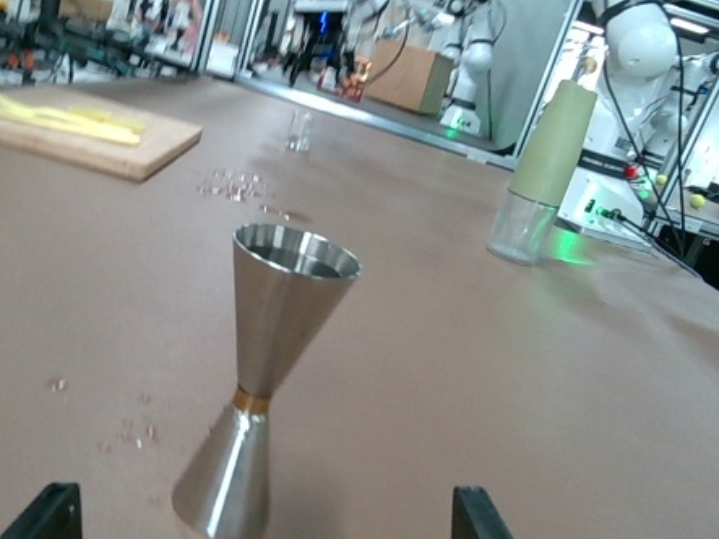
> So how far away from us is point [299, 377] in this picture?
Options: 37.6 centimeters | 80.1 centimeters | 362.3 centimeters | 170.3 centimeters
37.6 centimeters
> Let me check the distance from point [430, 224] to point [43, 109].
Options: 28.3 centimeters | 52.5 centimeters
52.5 centimeters
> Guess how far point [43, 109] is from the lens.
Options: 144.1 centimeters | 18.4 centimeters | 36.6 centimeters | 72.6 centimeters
72.6 centimeters
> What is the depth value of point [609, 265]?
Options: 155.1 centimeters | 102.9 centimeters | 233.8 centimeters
102.9 centimeters
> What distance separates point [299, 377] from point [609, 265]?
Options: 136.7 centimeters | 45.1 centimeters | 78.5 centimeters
78.5 centimeters
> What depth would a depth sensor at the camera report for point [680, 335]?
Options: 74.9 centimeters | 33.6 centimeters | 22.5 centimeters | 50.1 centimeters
74.9 centimeters
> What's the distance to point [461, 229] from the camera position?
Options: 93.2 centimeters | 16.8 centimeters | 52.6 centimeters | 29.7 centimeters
93.2 centimeters
